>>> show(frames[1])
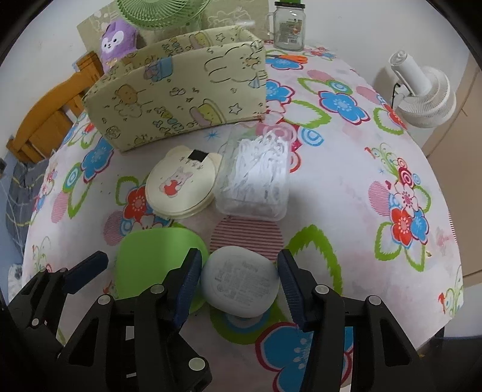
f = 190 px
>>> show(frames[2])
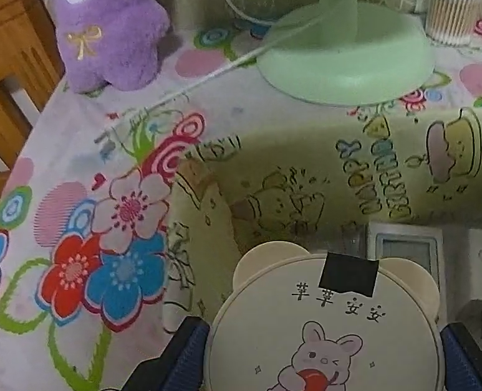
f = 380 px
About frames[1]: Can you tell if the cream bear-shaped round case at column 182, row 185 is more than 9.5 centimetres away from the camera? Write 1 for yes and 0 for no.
1
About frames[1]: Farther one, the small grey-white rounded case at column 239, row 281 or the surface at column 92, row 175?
surface at column 92, row 175
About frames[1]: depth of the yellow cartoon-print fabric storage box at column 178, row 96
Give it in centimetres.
15.1
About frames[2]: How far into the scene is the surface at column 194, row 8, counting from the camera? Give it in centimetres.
42.4
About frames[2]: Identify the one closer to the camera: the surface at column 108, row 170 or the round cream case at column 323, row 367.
round cream case at column 323, row 367
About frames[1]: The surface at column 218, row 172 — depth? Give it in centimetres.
16.4
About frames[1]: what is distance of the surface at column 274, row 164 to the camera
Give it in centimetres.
15.3
